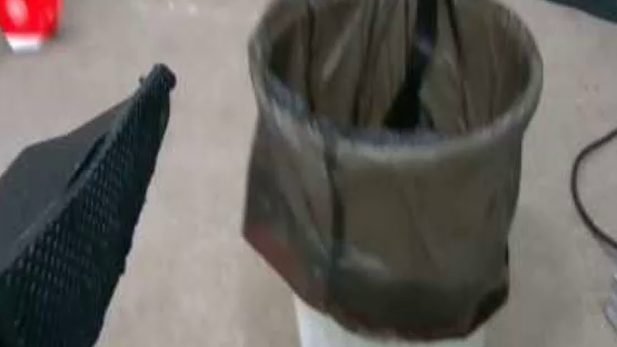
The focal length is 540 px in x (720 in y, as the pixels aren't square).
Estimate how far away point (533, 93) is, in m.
0.41
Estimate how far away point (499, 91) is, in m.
0.52
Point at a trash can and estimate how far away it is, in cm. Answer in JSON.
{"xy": [396, 78], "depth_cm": 59.9}
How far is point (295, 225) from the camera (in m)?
0.44
